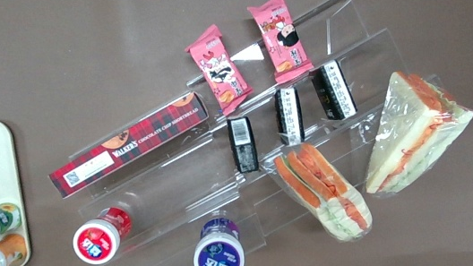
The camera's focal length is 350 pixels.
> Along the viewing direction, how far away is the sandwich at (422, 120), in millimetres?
334 millimetres
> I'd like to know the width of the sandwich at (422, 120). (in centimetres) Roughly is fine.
8 centimetres
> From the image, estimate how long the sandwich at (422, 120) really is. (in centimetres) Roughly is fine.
12 centimetres
